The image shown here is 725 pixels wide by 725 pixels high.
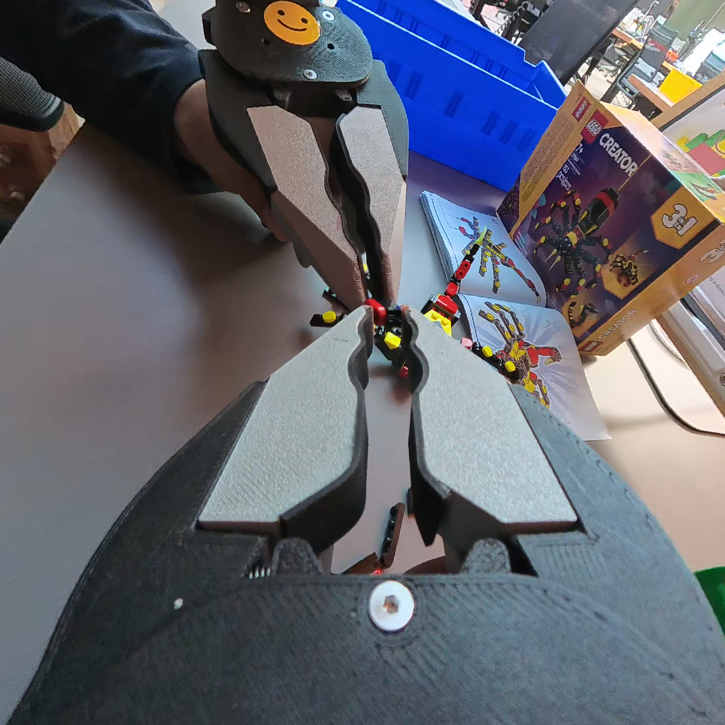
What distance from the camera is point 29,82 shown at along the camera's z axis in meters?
0.336

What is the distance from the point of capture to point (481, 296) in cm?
31.8

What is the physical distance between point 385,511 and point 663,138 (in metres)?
0.344

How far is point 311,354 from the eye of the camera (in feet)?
0.351

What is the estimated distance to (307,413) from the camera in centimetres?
8.8

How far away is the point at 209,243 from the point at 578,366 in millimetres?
296

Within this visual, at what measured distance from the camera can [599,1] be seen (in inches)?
44.50

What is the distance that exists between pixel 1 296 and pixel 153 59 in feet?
0.527

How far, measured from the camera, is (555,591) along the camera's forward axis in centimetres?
5.1

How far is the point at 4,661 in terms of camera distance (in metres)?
0.133

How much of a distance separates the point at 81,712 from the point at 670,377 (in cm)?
44.6

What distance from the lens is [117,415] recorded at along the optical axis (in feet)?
0.594

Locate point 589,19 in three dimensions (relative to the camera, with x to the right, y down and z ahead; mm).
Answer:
(754, -1136, 1138)

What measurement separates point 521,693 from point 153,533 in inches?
2.26

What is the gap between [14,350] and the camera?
7.19 inches

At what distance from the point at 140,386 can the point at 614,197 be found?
33.9 centimetres

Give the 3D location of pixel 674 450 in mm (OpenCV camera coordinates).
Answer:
(257, 71, 294)

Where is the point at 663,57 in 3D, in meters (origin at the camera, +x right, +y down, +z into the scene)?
(3.291, -3.334, 3.717)
